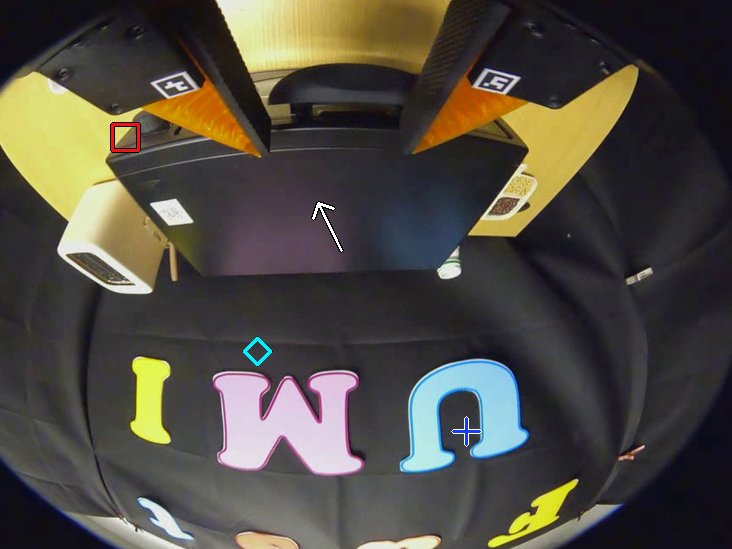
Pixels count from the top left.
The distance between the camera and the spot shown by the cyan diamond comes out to 0.628 m.
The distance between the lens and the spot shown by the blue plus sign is 0.544 m.
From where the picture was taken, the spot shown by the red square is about 0.138 m away.
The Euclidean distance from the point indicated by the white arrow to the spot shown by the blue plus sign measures 0.656 m.
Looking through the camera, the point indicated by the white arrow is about 0.223 m away.
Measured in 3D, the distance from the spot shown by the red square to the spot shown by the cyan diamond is 0.603 m.
